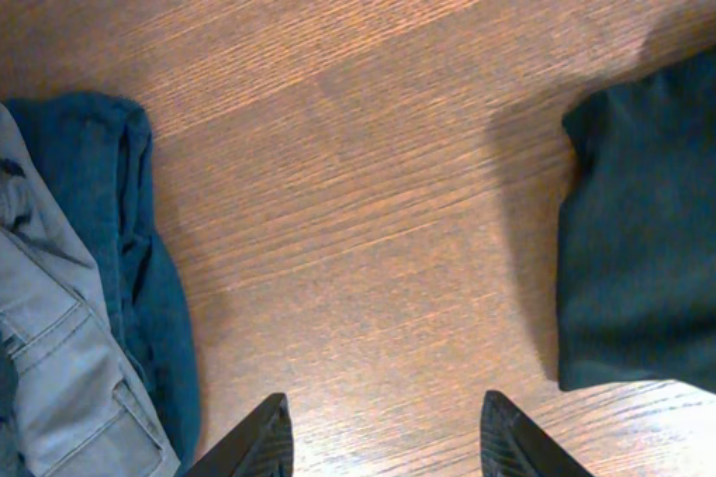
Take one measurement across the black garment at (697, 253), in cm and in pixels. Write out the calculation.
Real size ≈ 18.3 cm
Edges: (697, 55), (697, 384)
Size in the image = 384 − 55 = 329 px
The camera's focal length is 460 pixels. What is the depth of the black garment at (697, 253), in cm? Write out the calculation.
Distance from the camera = focal length × real size / size in the image = 460 × 18.3 / 329 = 25.6 cm
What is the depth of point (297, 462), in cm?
31.2
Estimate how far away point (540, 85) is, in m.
0.25
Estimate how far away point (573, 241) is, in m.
0.26
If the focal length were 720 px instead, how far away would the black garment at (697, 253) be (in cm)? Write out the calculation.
Distance from the camera = focal length × real size / size in the image = 720 × 18.3 / 329 = 40.0 cm
